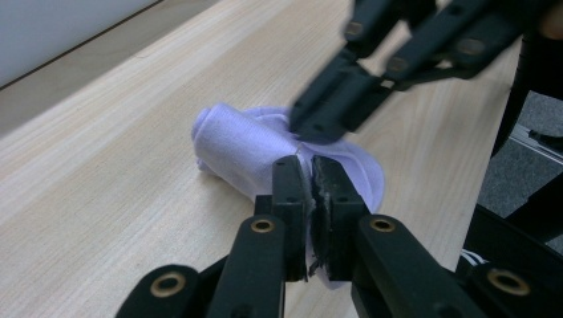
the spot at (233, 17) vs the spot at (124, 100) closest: spot at (124, 100)
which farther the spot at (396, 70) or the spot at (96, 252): spot at (96, 252)
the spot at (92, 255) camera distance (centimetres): 13
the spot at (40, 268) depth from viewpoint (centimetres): 12
